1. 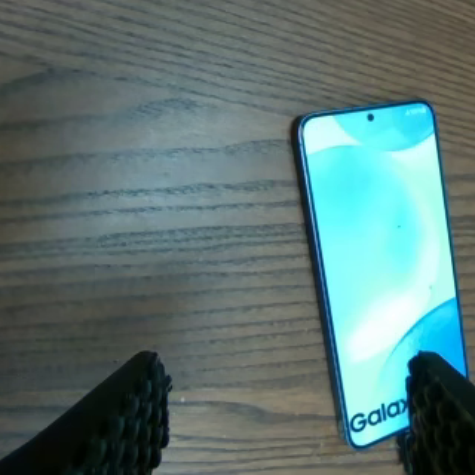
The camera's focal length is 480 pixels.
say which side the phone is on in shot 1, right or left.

Right

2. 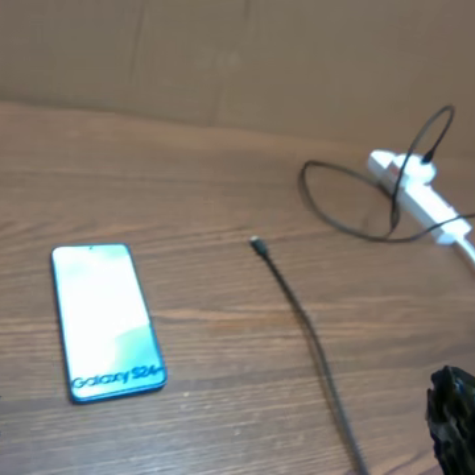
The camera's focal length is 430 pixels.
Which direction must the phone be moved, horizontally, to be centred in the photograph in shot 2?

Right

